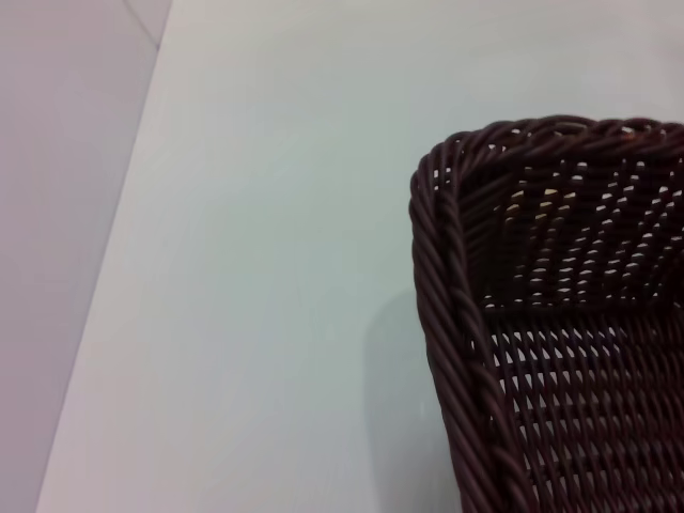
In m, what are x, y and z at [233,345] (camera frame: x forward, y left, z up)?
(0.434, 0.068, -0.058)

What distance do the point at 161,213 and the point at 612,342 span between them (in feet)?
1.098

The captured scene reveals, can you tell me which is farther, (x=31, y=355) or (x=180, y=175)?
(x=180, y=175)

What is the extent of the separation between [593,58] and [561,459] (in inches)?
11.54

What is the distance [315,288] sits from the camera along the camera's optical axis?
44.3 cm

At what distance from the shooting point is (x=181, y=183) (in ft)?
1.713

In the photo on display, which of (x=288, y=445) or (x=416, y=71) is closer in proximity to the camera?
(x=288, y=445)

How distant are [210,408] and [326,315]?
94mm

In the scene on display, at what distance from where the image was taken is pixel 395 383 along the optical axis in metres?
0.394

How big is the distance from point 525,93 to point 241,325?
0.868 ft

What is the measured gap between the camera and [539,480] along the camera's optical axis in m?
0.336

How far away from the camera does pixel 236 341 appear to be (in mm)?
436

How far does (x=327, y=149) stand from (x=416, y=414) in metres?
0.220

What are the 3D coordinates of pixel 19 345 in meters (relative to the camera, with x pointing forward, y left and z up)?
(0.396, 0.190, -0.052)

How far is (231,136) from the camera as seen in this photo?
1.752 feet

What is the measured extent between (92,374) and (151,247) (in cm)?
10.5

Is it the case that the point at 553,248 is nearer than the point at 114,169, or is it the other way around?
the point at 553,248

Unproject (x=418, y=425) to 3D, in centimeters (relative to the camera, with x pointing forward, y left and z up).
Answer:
(37.7, -4.8, -9.6)

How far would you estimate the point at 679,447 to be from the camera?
34.2 cm

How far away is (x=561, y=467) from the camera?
341mm

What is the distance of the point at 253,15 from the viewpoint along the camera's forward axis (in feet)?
1.989
